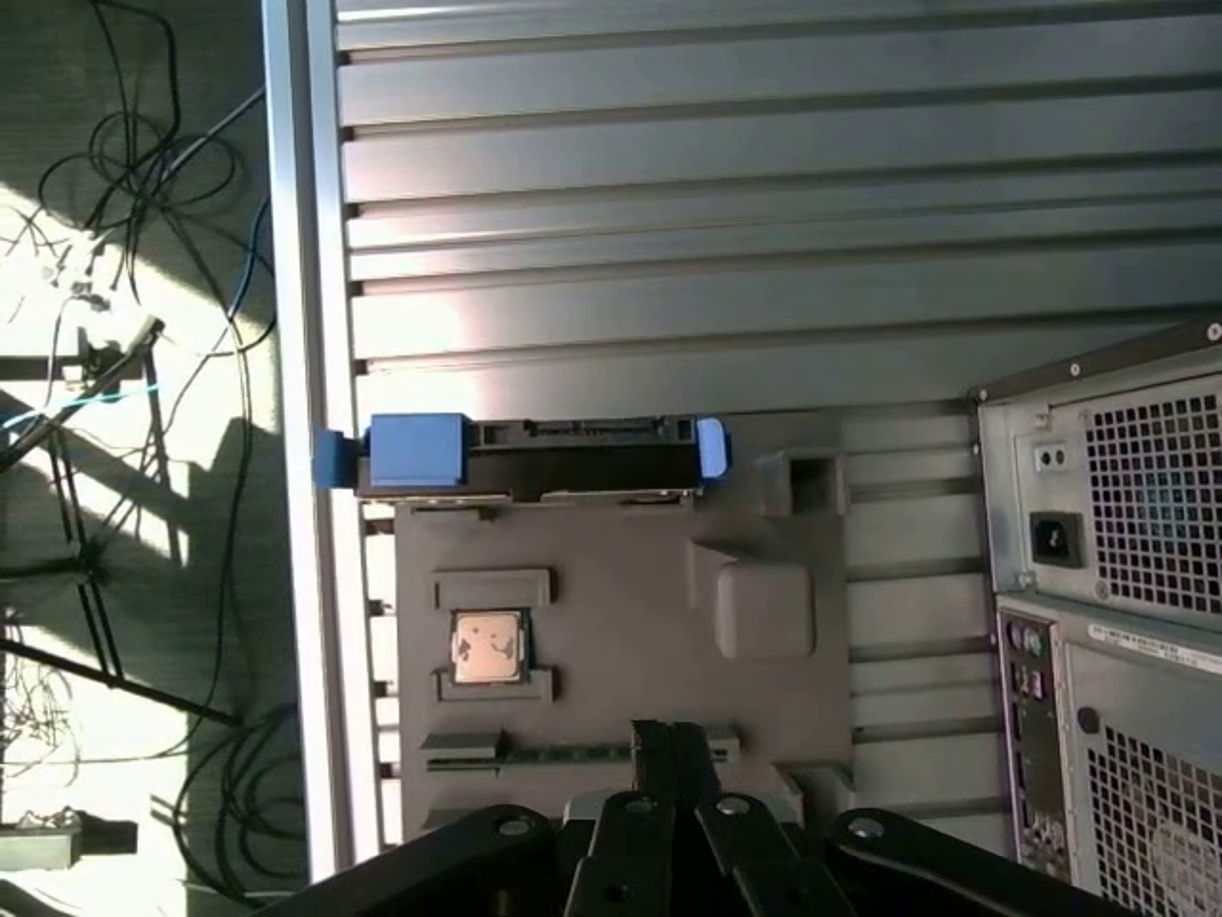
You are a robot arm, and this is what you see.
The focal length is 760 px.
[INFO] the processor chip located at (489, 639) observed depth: 357 mm
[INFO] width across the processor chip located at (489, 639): 34 mm
